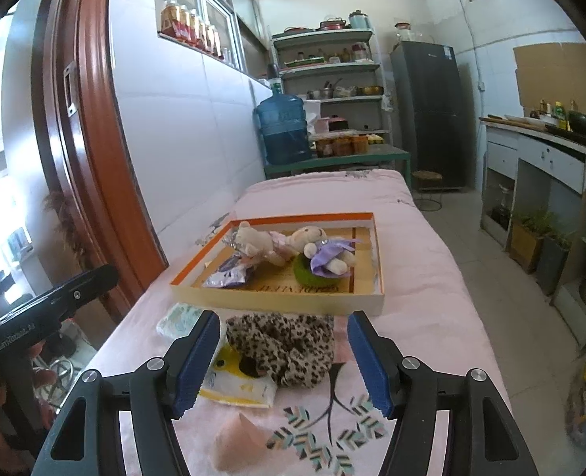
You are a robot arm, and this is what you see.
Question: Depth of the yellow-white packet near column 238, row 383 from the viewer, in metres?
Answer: ~0.197 m

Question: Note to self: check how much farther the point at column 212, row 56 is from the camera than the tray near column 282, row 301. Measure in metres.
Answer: ~0.423 m

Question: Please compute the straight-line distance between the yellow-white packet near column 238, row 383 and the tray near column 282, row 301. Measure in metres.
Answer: ~0.113 m

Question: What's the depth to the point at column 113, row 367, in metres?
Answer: ~0.225 m

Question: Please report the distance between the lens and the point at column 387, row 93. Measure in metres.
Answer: ~1.897 m

